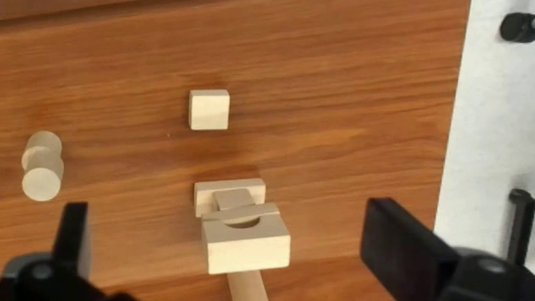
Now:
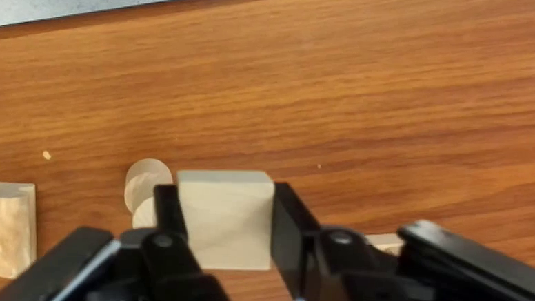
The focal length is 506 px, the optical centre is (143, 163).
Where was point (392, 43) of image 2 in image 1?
[217, 48]
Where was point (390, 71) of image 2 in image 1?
[217, 68]
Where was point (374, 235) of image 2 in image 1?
[207, 182]
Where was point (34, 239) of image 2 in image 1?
out of view
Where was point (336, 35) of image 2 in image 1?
[175, 43]
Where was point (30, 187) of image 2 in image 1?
out of view
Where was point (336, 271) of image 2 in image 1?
on the gripper
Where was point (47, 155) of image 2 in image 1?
out of view
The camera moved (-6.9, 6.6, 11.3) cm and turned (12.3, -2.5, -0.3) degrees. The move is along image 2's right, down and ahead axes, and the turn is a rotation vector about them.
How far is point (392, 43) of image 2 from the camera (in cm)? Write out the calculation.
Match in image 1: (217, 48)
Lens distortion: small
Without the rotation = (217, 48) rotated by (-12.3, 2.5, 0.3) degrees = (238, 159)
Parallax in x = 238 − 392 = -154 px
Pixels from centre = 238 − 143 = 95 px
Depth = (focal length × move right − pixels from centre × move ahead) / parallax = (506 × (-6.9) − 95 × 11.3) / (-154) = (-3491.4 − 1073.5) / (-154) = -4564.9 / (-154) = 29.6 cm
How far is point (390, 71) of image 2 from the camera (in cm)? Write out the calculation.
Match in image 1: (217, 68)
Lens distortion: small
Without the rotation = (217, 68) rotated by (-12.3, 2.5, 0.3) degrees = (239, 178)
Parallax in x = 239 − 390 = -151 px
Pixels from centre = 239 − 143 = 96 px
Depth = (focal length × move right − pixels from centre × move ahead) / parallax = (506 × (-6.9) − 96 × 11.3) / (-151) = (-3491.4 − 1084.8) / (-151) = -4576.2 / (-151) = 30.3 cm
